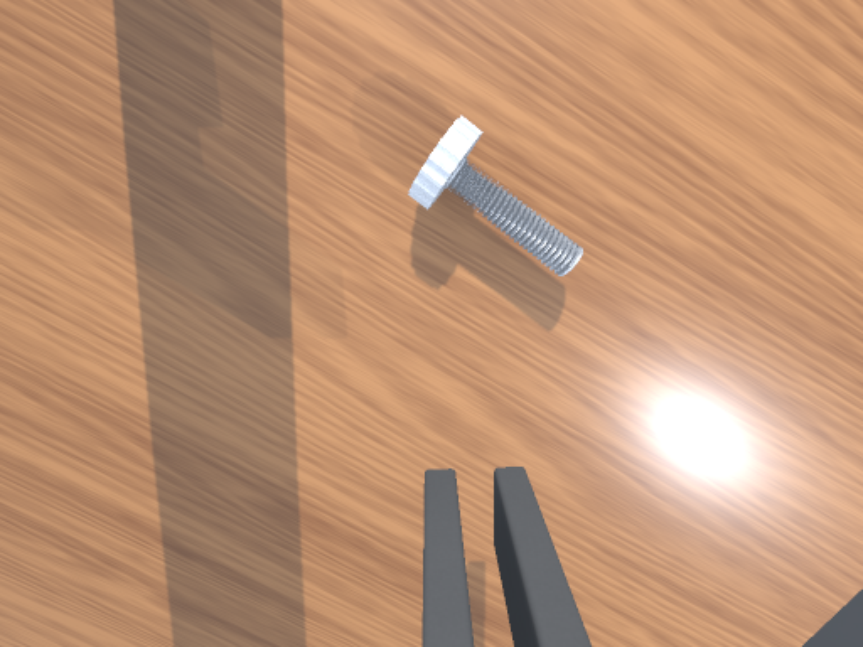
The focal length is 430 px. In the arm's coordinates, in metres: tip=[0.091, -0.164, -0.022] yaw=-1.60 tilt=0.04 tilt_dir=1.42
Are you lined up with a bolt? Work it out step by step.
Bolt: pixel (491, 199)
Going straight down, the gripper lands at: (465, 404)
Error right in the picture ≈ 0.008 m
Error up in the picture ≈ 0.077 m
Picture right, in the arm's axes = (cos(yaw), sin(yaw)) = (cos(-1.60), sin(-1.60)) = (-0.029, -1.000)
Picture up, in the arm's axes = (-sin(yaw), cos(yaw)) = (1.000, -0.029)
Move = error right × picture right + error up × picture up = 0.008 × (-0.029, -1.000) + 0.077 × (1.000, -0.029) = (0.077, -0.010) m
New position = tip + move = (0.091, -0.164) + (0.077, -0.010) = (0.168, -0.174) m
Length of the move = √(0.077² + (-0.010)²) = 0.078 m
Lined up (within 0.02 m)? 0.078 ≥ 0.02, so no
